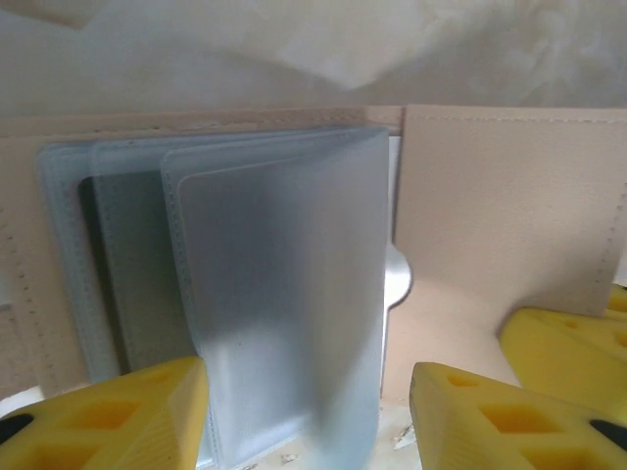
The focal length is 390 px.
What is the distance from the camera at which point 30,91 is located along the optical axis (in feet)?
0.25

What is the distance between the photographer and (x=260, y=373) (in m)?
0.10

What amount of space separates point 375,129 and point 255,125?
0.03 m

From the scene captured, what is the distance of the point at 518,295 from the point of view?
0.368ft

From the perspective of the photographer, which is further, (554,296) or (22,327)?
(554,296)

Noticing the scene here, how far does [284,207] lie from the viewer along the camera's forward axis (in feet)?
0.30

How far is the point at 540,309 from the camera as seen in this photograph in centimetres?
11.1

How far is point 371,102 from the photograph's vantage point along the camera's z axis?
112 millimetres

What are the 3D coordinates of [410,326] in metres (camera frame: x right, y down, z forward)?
(0.035, 0.029, 0.128)

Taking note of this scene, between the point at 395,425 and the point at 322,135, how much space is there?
13.6cm

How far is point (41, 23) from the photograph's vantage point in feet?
0.24

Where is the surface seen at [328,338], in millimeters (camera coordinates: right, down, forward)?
(6, 29, 113)

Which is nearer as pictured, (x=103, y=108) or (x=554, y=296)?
(x=103, y=108)

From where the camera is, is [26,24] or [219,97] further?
[219,97]

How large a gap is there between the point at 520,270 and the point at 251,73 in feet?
0.30

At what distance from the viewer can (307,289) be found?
103 mm

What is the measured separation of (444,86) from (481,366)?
9.1 cm

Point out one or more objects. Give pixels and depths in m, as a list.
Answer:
- tan card holder (490, 225): 0.108 m
